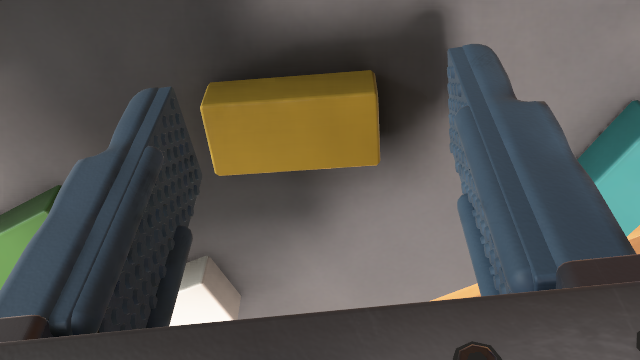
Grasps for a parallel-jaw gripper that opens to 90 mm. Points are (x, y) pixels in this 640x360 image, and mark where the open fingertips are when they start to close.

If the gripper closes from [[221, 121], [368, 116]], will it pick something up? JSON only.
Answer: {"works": false, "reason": "too_narrow"}

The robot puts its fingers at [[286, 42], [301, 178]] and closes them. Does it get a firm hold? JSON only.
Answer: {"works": true}

